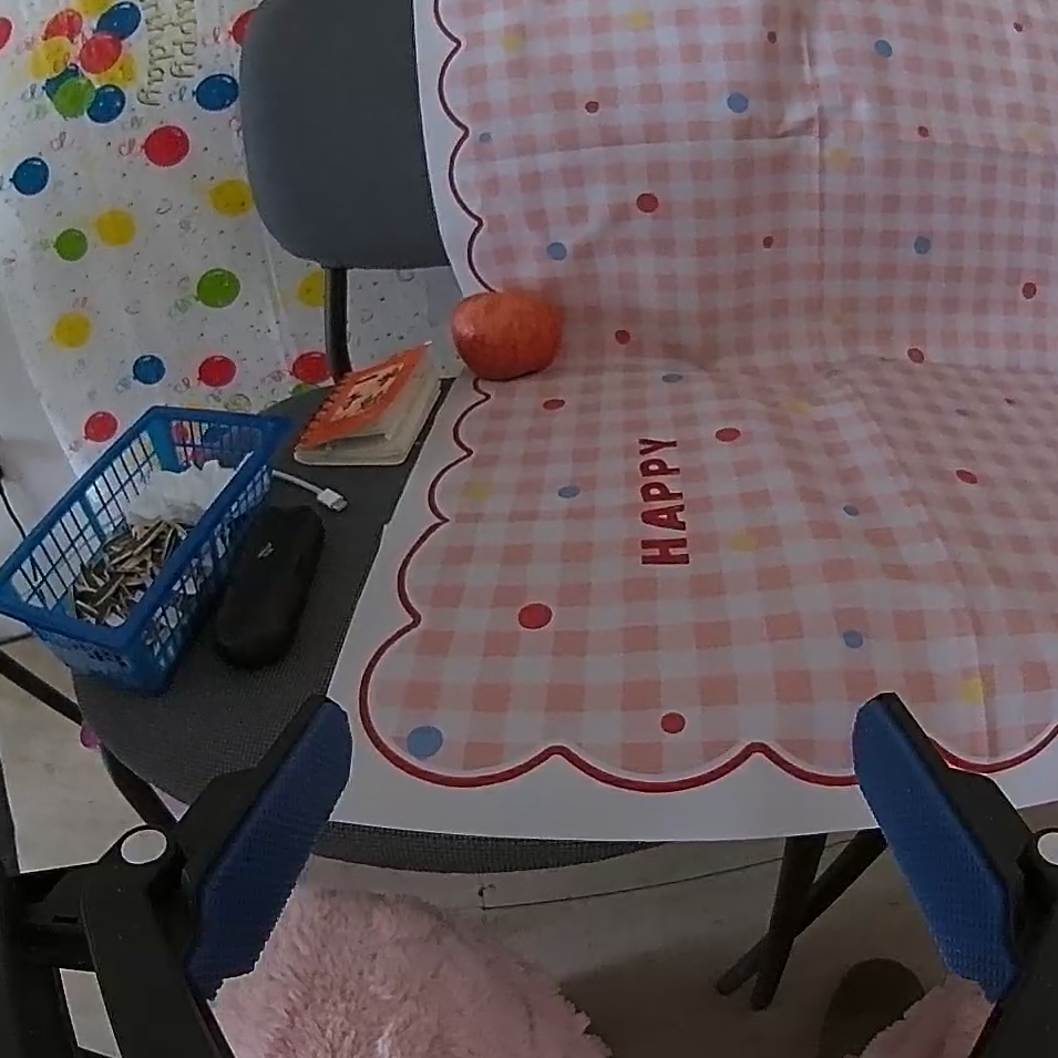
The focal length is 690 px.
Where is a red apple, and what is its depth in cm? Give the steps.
Position in the image: (506, 334)
Edge pixels: (452, 341), (563, 328)
Size in pixels = √((563 - 452)² + (341 - 328)²) = 112 px
Real size ≈ 8.3 cm
Distance from the camera = focal length · real size / size in pixels = 690 · 8.3 / 112 = 51.1 cm
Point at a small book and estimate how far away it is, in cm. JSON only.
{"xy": [371, 409], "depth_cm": 42.2}
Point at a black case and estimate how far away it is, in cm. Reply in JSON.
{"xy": [268, 569], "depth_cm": 30.7}
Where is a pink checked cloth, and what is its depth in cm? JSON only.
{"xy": [814, 497], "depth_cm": 35.0}
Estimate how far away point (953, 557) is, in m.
0.311
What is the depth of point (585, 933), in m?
0.609
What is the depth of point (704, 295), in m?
0.496
